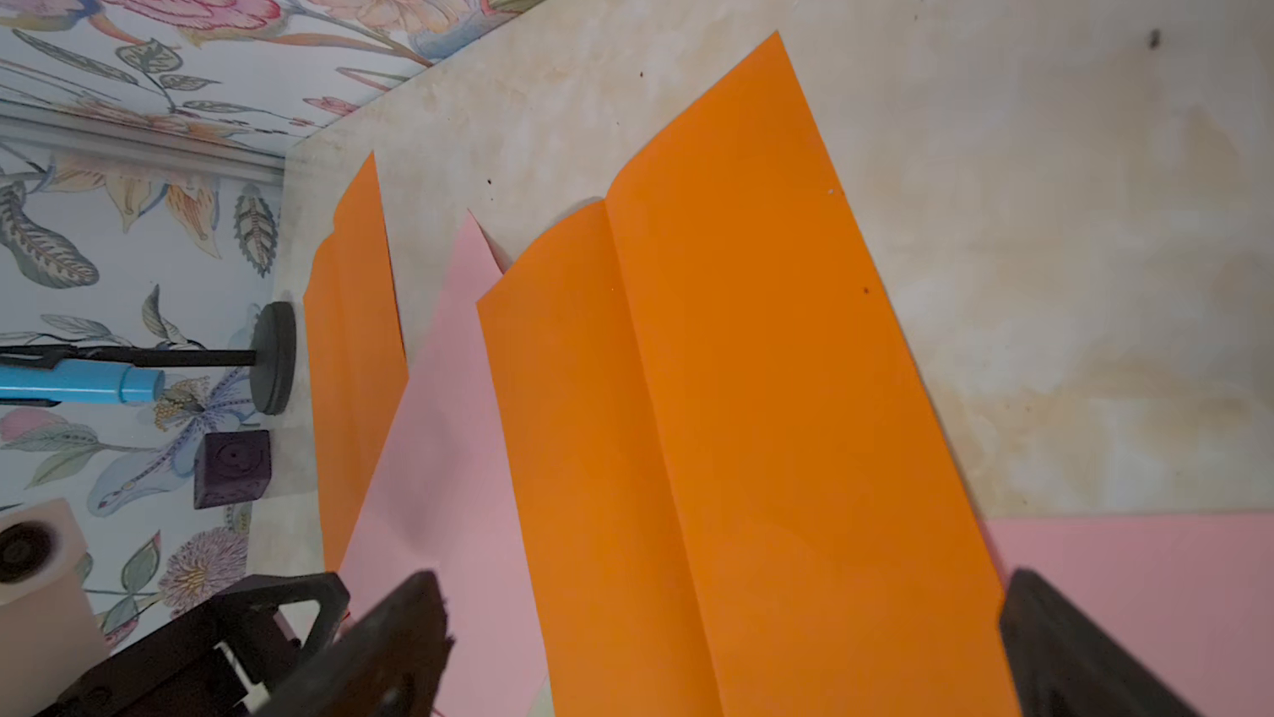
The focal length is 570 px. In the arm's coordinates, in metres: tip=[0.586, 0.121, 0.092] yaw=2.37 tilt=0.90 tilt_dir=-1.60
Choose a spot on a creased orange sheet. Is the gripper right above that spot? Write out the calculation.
Creased orange sheet: at (769, 594)
Where the gripper would land: (907, 529)
Gap right in the image ≈ -0.046 m
Gap up in the image ≈ -0.026 m
Image right, in the arm's axes = (cos(yaw), sin(yaw)) = (cos(2.37), sin(2.37)) = (-0.717, 0.697)
Image up, in the arm's axes = (-sin(yaw), cos(yaw)) = (-0.697, -0.717)
Move = gap right * image right + gap up * image up = -0.046 * (-0.717, 0.697) + (-0.026) * (-0.697, -0.717) = (0.051, -0.013) m
Goal = tip + move = (0.586, 0.121) + (0.051, -0.013) = (0.637, 0.108) m
Length of the move = sqrt(0.051^2 + (-0.013)^2) = 0.053 m
Lined up (within 0.02 m)? 0.053 >= 0.02, so no
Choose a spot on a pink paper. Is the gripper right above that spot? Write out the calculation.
Pink paper: at (437, 519)
Where the gripper would land: (907, 529)
Gap right in the image ≈ -0.287 m
Gap up in the image ≈ -0.039 m
Image right, in the arm's axes = (cos(yaw), sin(yaw)) = (cos(2.37), sin(2.37)) = (-0.717, 0.697)
Image up, in the arm's axes = (-sin(yaw), cos(yaw)) = (-0.697, -0.717)
Move = gap right * image right + gap up * image up = -0.287 * (-0.717, 0.697) + (-0.039) * (-0.697, -0.717) = (0.233, -0.172) m
Goal = tip + move = (0.586, 0.121) + (0.233, -0.172) = (0.819, -0.051) m
Length of the move = sqrt(0.233^2 + (-0.172)^2) = 0.290 m
Lined up (within 0.02 m)? 0.290 >= 0.02, so no
